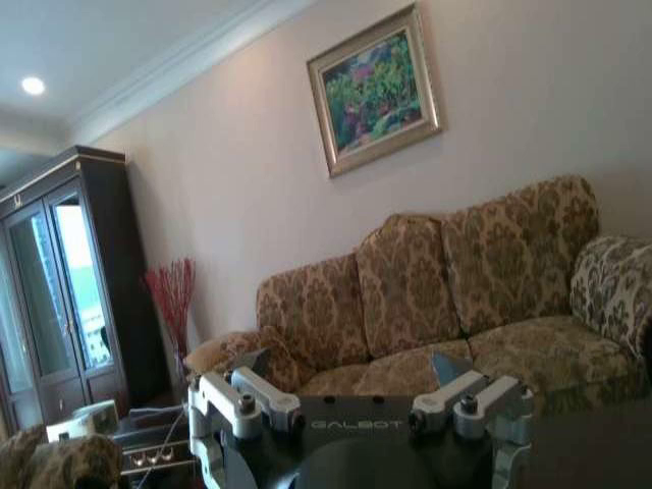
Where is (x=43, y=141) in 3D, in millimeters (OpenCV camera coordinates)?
(-2607, -754, 3009)

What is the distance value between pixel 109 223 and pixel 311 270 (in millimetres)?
1753

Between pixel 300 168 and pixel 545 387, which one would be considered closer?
pixel 545 387

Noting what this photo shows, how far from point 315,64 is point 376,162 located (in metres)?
0.687

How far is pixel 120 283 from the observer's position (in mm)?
2663

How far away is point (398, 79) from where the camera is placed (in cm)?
222.6

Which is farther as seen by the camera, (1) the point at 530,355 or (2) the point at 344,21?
(2) the point at 344,21

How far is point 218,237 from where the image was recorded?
2711 millimetres

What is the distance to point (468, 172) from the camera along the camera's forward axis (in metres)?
2.132

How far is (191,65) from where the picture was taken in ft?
8.862

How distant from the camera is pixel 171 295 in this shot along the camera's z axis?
2708 millimetres

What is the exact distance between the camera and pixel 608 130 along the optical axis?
1.880 m

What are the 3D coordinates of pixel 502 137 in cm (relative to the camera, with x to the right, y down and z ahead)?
(109.1, -53.5, 206.0)

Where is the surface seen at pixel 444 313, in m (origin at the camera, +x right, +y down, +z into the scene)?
(0.657, 0.264, 1.868)

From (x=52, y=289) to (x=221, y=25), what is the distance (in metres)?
2.143

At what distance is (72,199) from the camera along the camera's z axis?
2582 mm

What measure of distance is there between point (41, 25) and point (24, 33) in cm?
11.8

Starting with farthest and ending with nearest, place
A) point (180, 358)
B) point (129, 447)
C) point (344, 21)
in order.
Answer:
point (180, 358)
point (344, 21)
point (129, 447)

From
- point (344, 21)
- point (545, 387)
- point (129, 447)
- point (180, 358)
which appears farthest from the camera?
point (180, 358)

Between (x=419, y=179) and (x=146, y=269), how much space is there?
7.814 feet

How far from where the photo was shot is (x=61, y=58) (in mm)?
2402

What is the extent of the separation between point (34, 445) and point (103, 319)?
1.296 metres

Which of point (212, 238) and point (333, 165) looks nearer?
point (333, 165)
